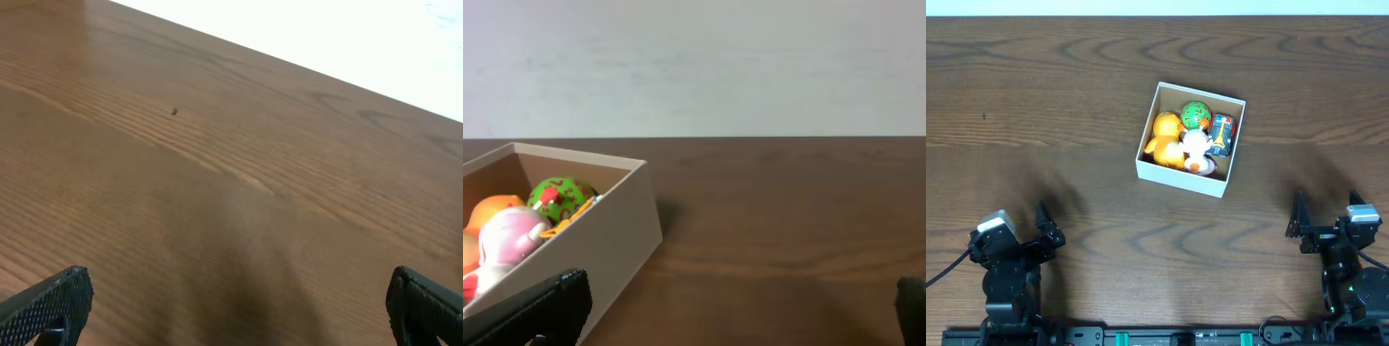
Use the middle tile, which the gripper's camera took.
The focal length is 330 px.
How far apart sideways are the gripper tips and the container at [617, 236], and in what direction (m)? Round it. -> Something like 0.11 metres left.
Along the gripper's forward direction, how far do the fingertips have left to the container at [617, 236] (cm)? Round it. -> 18 centimetres in the pointing direction.
